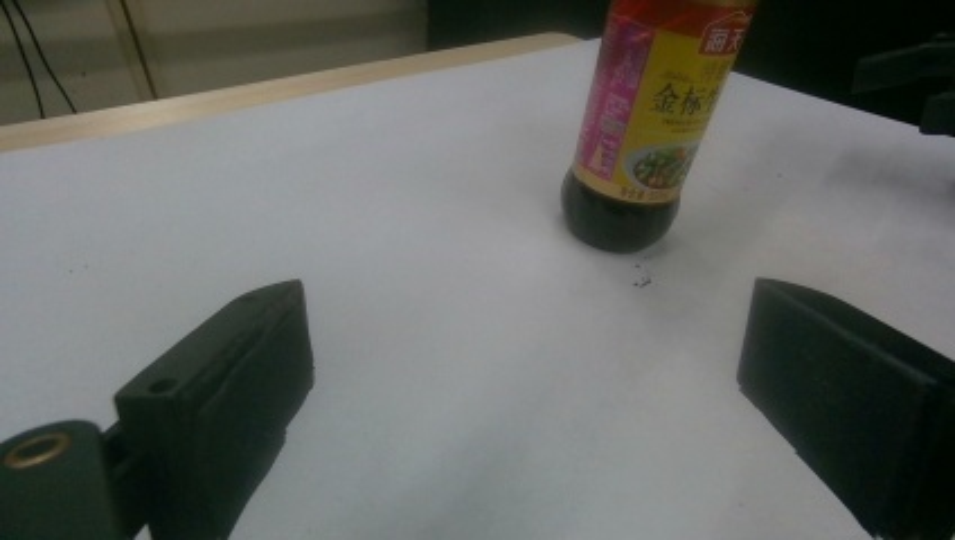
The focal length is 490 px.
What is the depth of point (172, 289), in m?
0.22
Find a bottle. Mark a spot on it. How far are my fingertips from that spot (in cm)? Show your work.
Where the fingertips would meet: pixel (519, 302), depth ≈ 11.4 cm
Bottle: pixel (672, 43), depth ≈ 20.2 cm
Ahead = object depth - fingertip depth = 20.2 - 11.4 = 8.8 cm
Right of the fingertips ≈ 7.1 cm
Down from the fingertips ≈ -10.2 cm
Straight-line distance = √(ahead² + right² + down²) = √(8.8² + 7.1² + (-10.2)²) = 15.2 cm
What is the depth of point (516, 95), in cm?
45.0
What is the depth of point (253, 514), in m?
0.15
